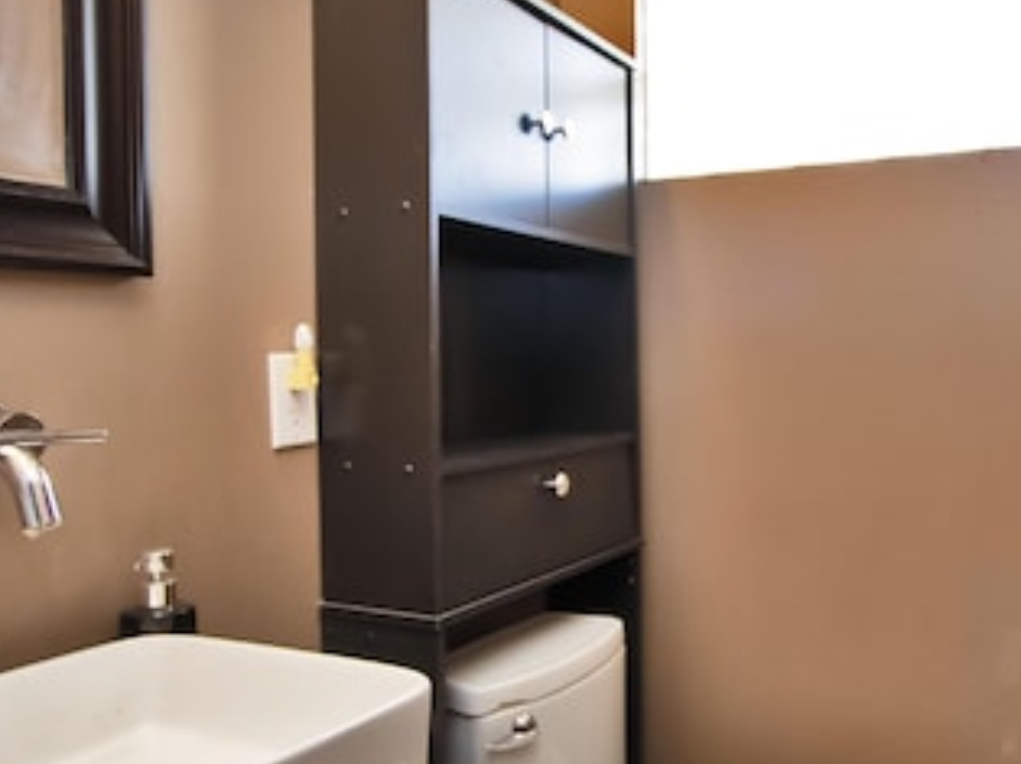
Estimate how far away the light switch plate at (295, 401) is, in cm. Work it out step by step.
Opposite edges: (290, 351), (293, 449)
True size ≈ 12.5 cm
Size in pixels = √((293 - 290)² + (449 - 351)²) = 98 px
Focal length ≈ 940 px
Depth = focal length × true size / size in pixels = 940 × 12.5 / 98 = 119.9 cm
